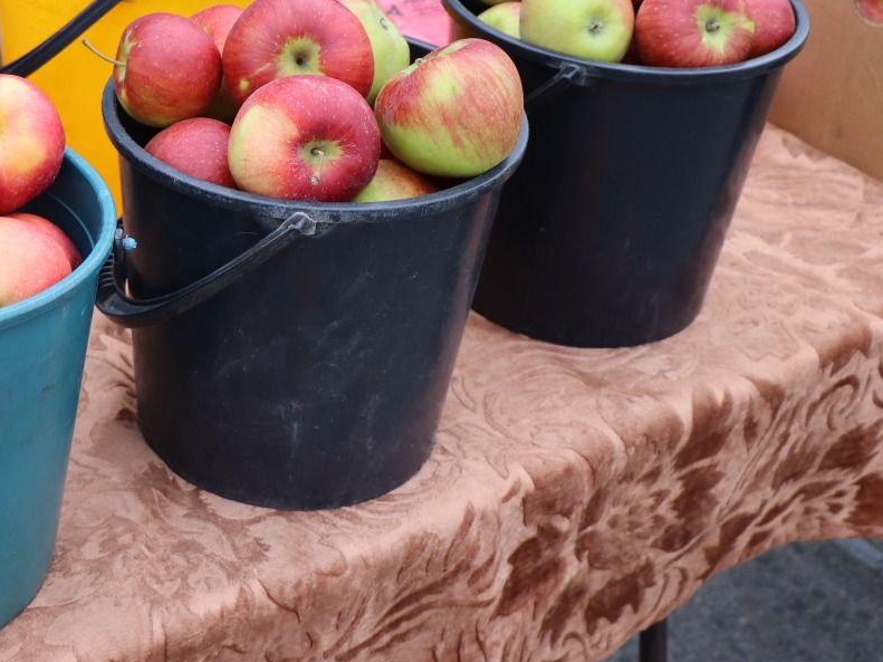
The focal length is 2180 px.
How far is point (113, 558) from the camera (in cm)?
137.5
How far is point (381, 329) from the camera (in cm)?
135.0
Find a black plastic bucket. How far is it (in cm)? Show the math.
Pixel: (291, 325)
Opposite edges: (102, 282), (452, 365)
Apparent size = sqrt((452 - 102)^2 + (365 - 282)^2) = 360 px
Physical size: about 22.4 cm
Distance from the camera = focal length * physical size / apparent size = 2180 * 22.4 / 360 = 135.6 cm
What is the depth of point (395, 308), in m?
1.338
